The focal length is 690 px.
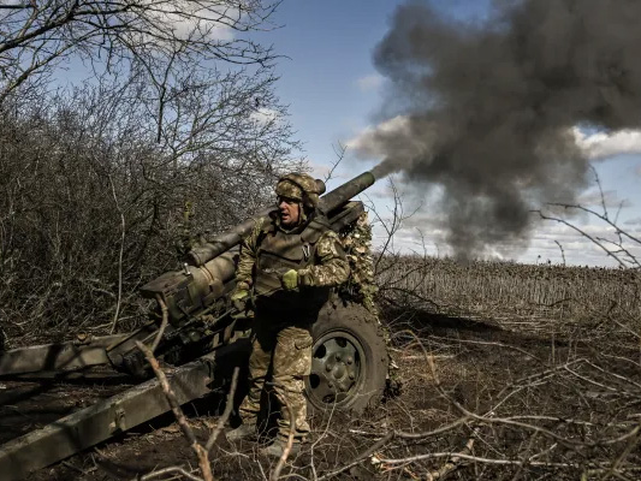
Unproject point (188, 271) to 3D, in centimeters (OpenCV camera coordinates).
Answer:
(-112, 26, 583)

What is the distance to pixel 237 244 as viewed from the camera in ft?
21.0

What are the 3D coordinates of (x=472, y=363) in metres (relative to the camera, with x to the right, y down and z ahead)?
(1.76, 1.43, 7.98)

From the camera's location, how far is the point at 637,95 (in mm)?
11609

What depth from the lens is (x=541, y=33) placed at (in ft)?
39.0

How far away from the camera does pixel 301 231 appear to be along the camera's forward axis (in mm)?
5361

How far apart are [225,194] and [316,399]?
6.21m

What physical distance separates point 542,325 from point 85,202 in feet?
27.4

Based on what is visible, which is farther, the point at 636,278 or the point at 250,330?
the point at 250,330

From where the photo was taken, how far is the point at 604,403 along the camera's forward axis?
11.2ft

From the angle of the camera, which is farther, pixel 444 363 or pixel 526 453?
pixel 444 363

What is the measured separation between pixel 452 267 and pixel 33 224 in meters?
15.8

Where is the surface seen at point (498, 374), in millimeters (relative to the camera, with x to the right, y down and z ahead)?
(1980, 1492, 7659)

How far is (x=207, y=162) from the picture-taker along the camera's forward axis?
1110cm

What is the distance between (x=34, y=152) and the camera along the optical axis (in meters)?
10.2

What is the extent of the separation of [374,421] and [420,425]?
1.20ft

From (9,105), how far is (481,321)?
879cm

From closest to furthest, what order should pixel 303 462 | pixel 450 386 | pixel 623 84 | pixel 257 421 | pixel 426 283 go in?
pixel 303 462 < pixel 257 421 < pixel 450 386 < pixel 623 84 < pixel 426 283

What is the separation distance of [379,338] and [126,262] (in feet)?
19.1

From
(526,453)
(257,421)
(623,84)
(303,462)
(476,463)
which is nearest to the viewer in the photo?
(526,453)

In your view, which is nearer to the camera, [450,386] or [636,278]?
[636,278]

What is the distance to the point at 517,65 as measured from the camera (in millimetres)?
12004

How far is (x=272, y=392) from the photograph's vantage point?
5.43 meters
